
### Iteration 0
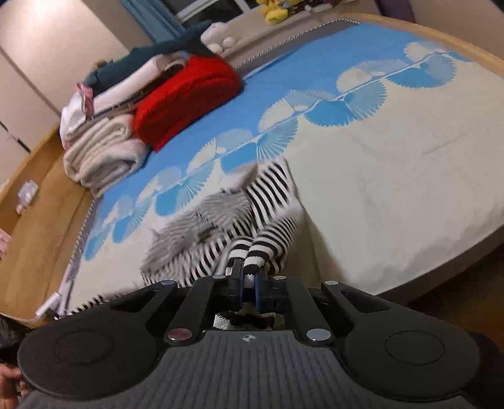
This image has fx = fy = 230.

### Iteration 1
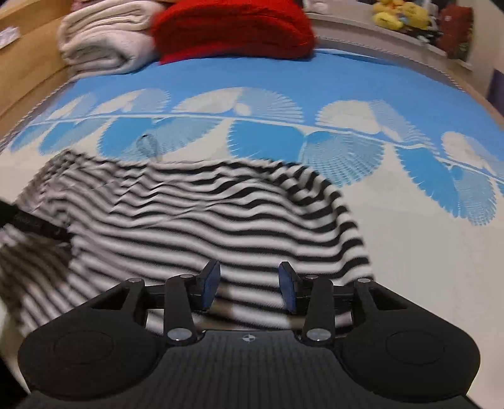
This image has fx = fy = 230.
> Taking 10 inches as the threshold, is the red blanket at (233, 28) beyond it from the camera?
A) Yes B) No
A) Yes
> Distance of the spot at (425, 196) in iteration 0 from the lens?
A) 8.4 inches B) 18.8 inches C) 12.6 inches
C) 12.6 inches
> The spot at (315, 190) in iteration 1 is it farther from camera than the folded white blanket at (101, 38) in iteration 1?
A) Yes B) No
B) No
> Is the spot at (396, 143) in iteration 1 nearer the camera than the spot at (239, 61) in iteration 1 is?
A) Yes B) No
A) Yes
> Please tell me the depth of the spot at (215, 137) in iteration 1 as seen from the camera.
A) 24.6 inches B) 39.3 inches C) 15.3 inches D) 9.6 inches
C) 15.3 inches
